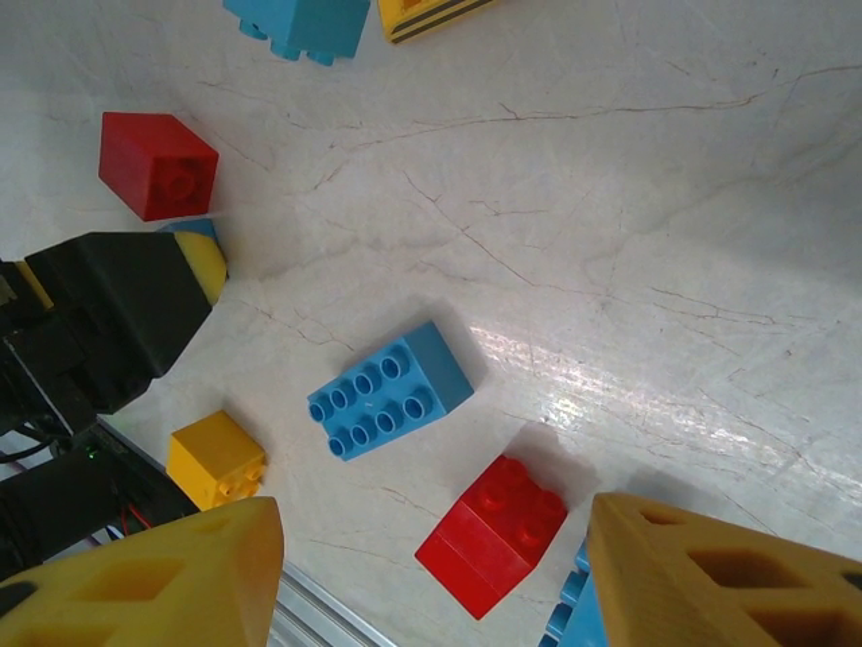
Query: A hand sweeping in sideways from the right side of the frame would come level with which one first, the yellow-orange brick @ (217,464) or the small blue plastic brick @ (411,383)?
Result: the small blue plastic brick
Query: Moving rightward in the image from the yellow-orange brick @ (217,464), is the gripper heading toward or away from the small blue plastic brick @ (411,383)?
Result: toward
